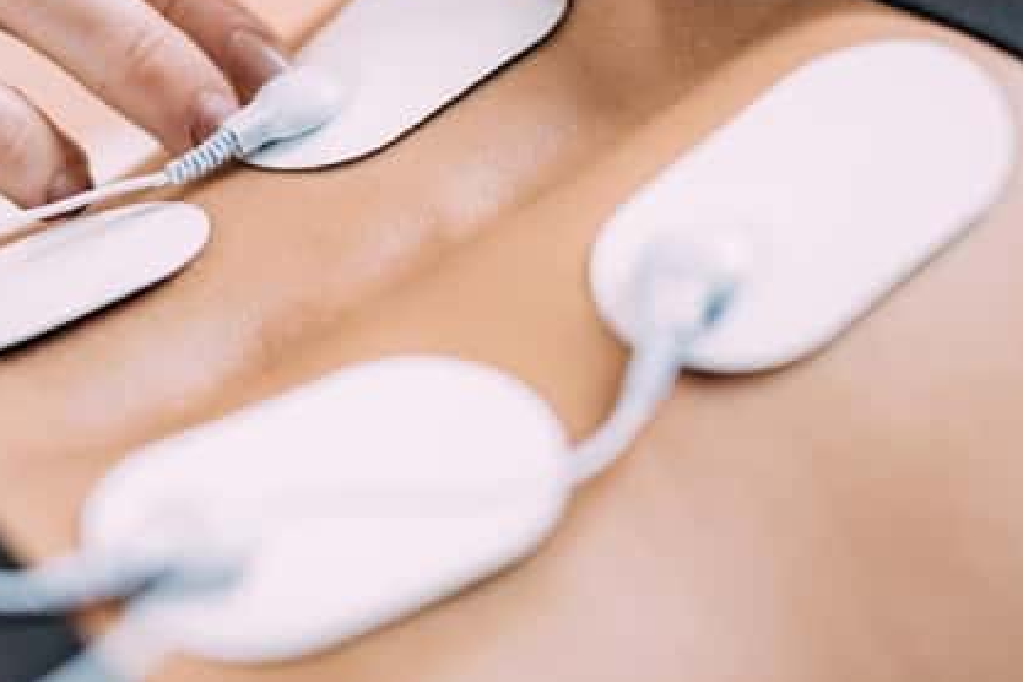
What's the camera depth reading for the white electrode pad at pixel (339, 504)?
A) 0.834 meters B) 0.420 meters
B
